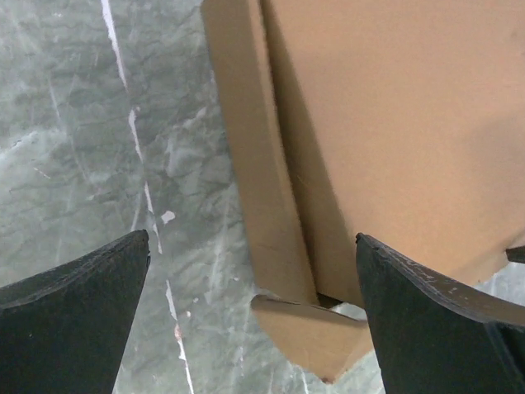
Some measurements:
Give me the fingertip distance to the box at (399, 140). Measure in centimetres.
10.2 cm.
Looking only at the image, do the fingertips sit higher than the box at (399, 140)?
No.
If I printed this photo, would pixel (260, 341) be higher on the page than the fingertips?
No.
